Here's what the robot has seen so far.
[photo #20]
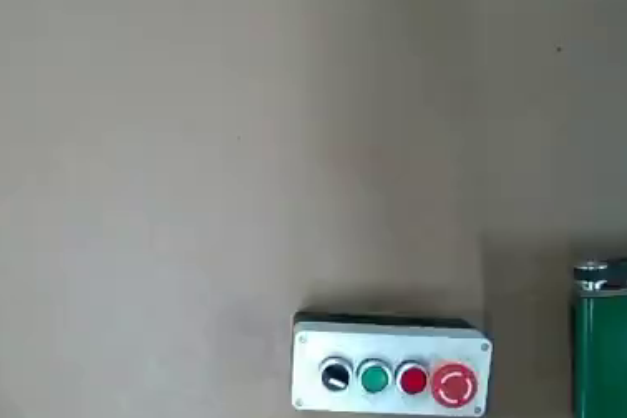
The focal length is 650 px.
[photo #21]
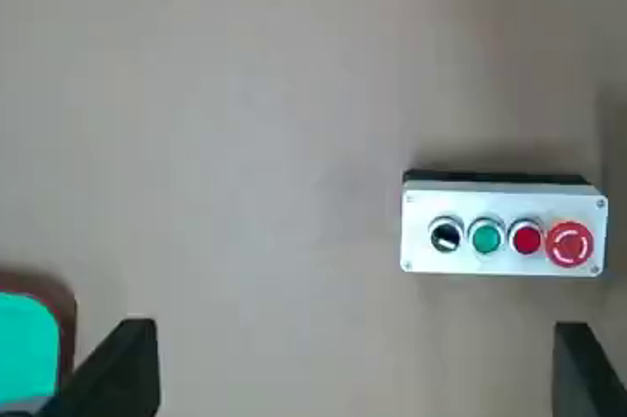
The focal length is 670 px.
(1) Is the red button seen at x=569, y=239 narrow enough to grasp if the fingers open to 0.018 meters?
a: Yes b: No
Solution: b: No
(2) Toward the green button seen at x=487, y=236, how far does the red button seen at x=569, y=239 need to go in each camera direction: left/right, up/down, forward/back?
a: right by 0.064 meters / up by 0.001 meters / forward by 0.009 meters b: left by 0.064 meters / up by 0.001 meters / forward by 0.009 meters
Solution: b: left by 0.064 meters / up by 0.001 meters / forward by 0.009 meters
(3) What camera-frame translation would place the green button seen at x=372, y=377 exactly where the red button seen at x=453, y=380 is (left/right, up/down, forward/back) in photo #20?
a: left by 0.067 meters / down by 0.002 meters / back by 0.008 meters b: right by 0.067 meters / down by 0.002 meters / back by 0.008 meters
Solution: b: right by 0.067 meters / down by 0.002 meters / back by 0.008 meters
